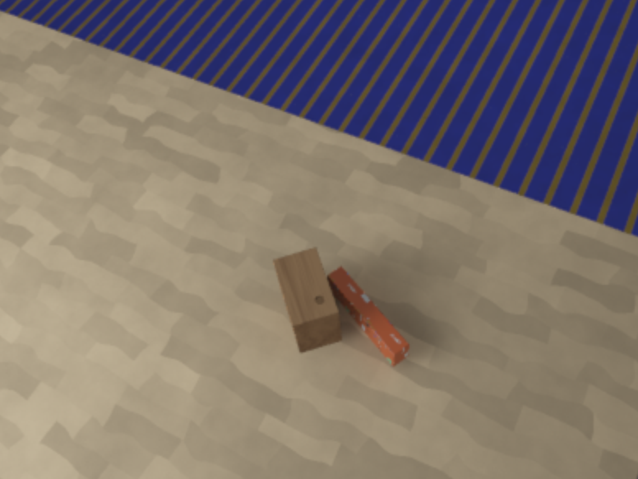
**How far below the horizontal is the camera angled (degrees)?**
59°

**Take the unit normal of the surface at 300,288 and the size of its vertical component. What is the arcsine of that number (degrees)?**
90°

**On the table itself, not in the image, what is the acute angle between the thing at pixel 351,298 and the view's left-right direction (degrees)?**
54°

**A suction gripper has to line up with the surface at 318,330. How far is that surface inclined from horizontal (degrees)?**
90°

